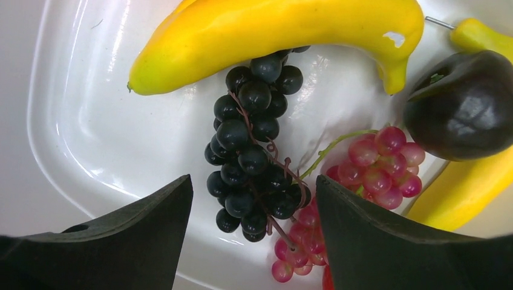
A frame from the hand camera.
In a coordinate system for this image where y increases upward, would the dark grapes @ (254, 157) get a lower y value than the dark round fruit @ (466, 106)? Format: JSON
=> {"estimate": "yes"}
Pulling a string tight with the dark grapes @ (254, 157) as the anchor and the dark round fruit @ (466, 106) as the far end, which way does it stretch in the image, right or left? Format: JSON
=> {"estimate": "right"}
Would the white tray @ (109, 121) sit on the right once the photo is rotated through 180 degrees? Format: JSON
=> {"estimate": "yes"}
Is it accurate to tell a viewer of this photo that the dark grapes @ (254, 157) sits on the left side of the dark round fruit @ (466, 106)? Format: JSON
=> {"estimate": "yes"}
